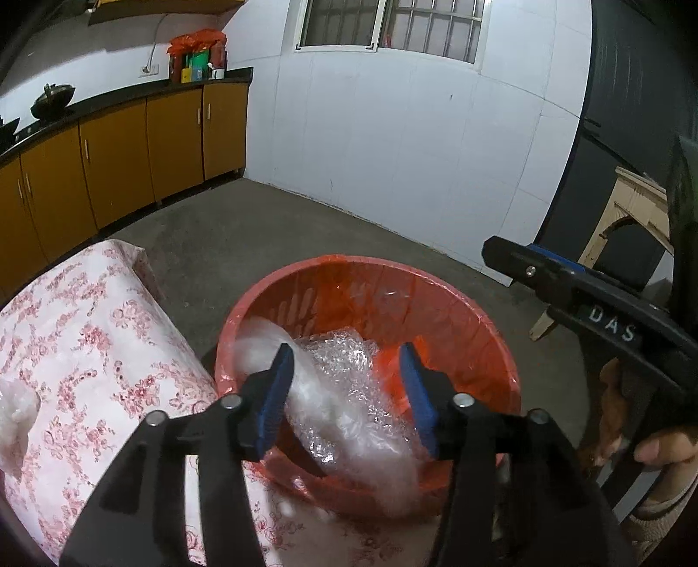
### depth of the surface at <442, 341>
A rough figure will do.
Around 312 millimetres.

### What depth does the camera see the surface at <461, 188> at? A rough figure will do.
Around 1102 millimetres.

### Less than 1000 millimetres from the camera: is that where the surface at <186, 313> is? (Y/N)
Y.

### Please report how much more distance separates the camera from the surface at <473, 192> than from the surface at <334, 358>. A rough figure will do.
Around 804 millimetres.

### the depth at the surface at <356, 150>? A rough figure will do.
Around 1281 millimetres.

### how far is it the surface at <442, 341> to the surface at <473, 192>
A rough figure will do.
Around 1021 millimetres.

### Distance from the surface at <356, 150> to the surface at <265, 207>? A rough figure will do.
Around 609 millimetres.

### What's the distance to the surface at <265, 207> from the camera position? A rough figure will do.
Around 1457 millimetres.

